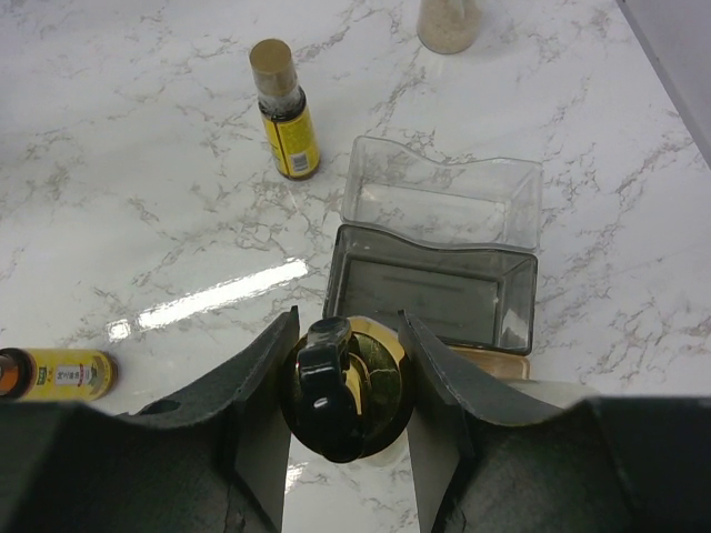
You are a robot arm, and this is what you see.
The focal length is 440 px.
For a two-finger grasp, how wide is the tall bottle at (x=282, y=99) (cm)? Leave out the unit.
3
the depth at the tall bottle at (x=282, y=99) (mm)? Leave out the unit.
309
